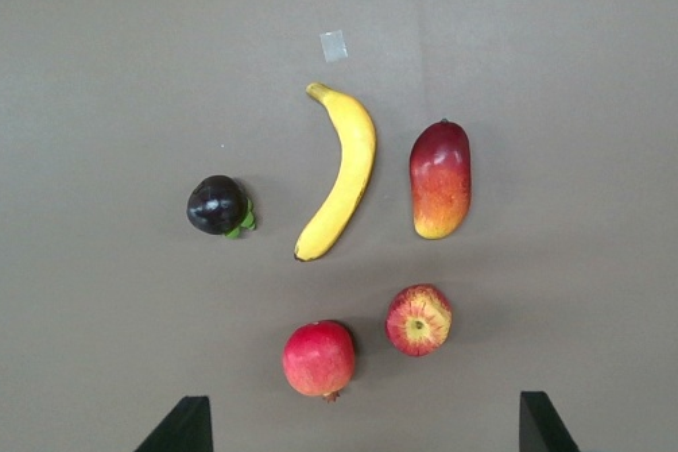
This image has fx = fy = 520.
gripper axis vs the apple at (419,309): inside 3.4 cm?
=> No
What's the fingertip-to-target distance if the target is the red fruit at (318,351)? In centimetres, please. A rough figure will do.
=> 39 cm in a straight line.
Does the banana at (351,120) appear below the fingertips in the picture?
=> No.
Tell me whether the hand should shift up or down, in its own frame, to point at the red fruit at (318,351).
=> It's down in the gripper's frame.
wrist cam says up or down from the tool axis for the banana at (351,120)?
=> It's up.
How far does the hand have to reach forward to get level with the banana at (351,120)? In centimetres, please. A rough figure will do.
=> Roughly 38 cm.
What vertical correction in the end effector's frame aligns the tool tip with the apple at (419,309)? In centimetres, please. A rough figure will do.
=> Move the gripper 7 cm down.
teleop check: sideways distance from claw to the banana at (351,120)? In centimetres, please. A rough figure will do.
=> For the banana at (351,120): 4 cm left.
